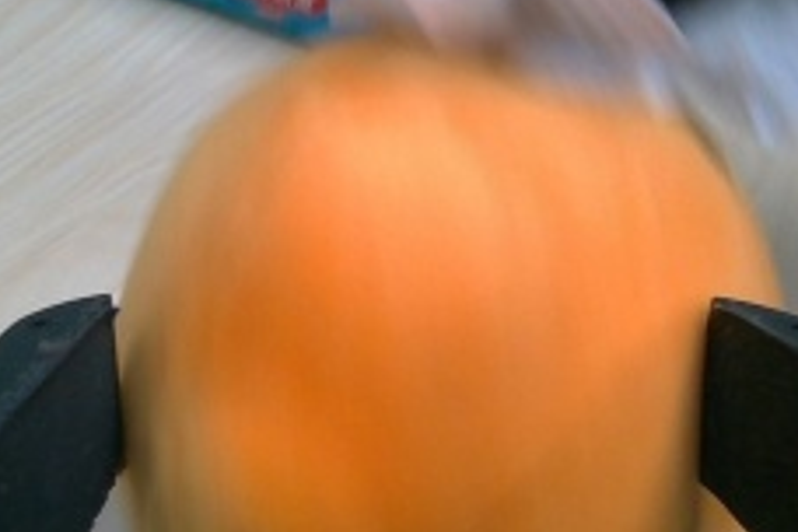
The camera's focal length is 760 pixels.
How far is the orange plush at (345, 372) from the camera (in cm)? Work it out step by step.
Physical size: about 7.3 cm
Edge pixels: (124, 372), (698, 372)
Apparent size = 698 - 124 = 574 px
Distance = focal length * physical size / apparent size = 760 * 7.3 / 574 = 9.7 cm
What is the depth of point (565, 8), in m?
0.111
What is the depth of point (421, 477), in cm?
8.0
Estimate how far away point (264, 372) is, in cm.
8.4
